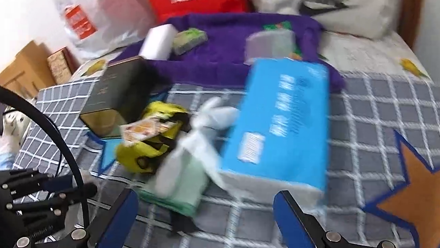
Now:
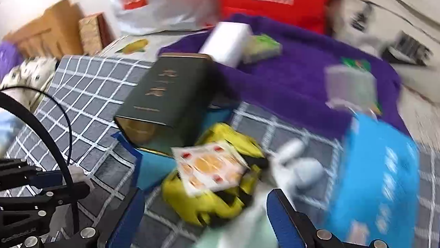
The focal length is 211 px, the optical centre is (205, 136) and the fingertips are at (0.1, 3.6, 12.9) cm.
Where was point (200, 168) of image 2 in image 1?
[136, 130]
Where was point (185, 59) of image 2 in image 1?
[123, 64]
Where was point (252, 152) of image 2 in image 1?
[173, 111]
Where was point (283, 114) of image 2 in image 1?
[206, 82]
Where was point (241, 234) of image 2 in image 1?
[171, 170]
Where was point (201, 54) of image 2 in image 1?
[135, 57]
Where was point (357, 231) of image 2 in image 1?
[249, 139]
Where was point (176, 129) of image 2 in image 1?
[120, 113]
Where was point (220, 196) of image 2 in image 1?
[148, 144]
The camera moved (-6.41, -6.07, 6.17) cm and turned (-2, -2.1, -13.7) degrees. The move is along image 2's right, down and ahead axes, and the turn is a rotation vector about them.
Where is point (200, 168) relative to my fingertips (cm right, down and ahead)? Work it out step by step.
Same point in image 1: (136, 130)
Lens distortion: small
With the camera's turn undone = (136, 130) rotated by (2, 2.1, 13.7) degrees = (148, 108)
Disparity in y = 108 - 168 = -60 px
Pixels from centre = 108 - 136 = -28 px
Depth = (focal length × move down - pixels from centre × move ahead) / disparity = (211 × (-6.07) - (-28) × 6.17) / (-60) = (-1280.77 - (-172.76)) / (-60) = -1108.01 / (-60) = 18.5 cm
Right of the camera = (x - centre x) × depth / focal length = (200 - 205) × 18.5 / 211 = -0.4 cm
Down from the camera = (y - centre y) × depth / focal length = (168 - 136) × 18.5 / 211 = 2.8 cm
From the fingertips = (right, down, depth) - fingertips = (-0.4, 2.8, 18.5) - (0.1, 3.6, 12.9) = (-0.5, -0.8, 5.6) cm
Is that point where the fingertips would close? no
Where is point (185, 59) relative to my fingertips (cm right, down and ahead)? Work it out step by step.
Same point in image 1: (123, 64)
Lens distortion: too large to triangulate
Estimated depth ≈ 25.1 cm
Right of the camera ≈ -2.5 cm
Down from the camera ≈ -9.6 cm
From the fingertips = (right, down, depth) - fingertips = (-2.5, -9.6, 25.1) - (0.1, 3.6, 12.9) = (-2.6, -13.2, 12.2) cm
Is that point where the fingertips would close? no
